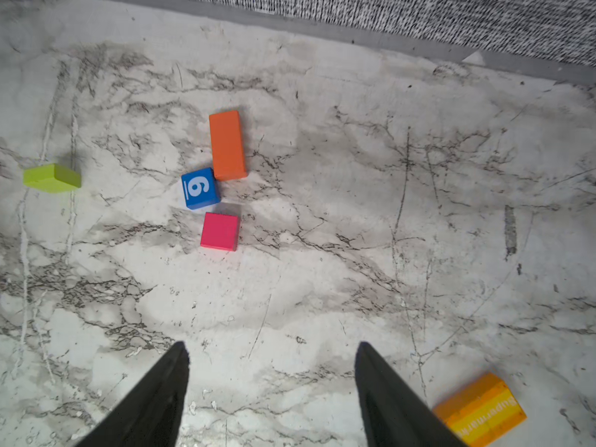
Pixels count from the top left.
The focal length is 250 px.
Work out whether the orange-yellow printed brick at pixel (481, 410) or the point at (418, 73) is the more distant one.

The point at (418, 73).

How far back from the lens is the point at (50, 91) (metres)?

0.245 m.

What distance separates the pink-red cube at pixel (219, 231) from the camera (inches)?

8.6 in.

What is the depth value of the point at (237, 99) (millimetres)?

252 mm.

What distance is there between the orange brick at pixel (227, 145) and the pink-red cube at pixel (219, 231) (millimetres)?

76 mm.

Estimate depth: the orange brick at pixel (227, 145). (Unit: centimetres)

22.9 cm.

